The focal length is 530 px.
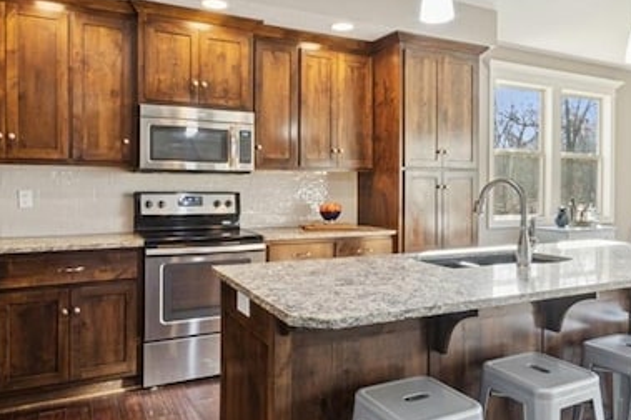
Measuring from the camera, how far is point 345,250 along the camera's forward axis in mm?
3932

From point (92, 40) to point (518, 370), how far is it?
10.2ft

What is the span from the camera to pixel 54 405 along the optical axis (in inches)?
128

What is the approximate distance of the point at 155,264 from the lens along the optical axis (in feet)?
11.1

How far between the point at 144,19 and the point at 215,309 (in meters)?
1.92

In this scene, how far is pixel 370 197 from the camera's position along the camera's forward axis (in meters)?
4.47

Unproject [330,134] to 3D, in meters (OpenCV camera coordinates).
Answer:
(0.13, -0.61, 4.20)

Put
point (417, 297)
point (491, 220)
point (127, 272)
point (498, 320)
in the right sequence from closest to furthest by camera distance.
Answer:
point (417, 297) → point (498, 320) → point (127, 272) → point (491, 220)

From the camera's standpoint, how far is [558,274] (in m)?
2.03

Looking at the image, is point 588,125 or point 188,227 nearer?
point 188,227

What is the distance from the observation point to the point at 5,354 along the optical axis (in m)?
3.11

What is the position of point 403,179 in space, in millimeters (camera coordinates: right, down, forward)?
(692, -242, 4066)

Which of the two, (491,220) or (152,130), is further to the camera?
(491,220)

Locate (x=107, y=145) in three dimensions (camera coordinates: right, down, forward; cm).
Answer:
(-133, -42, 353)

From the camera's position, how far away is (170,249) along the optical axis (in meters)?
3.41

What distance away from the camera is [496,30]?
441cm

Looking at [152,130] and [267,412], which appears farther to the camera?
[152,130]

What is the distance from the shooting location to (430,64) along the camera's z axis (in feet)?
13.4

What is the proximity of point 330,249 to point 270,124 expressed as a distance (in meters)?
1.03

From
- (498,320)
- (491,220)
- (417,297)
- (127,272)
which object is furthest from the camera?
(491,220)

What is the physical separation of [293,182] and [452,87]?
4.96 ft

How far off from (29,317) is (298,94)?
89.4 inches

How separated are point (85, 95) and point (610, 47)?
4.89 meters
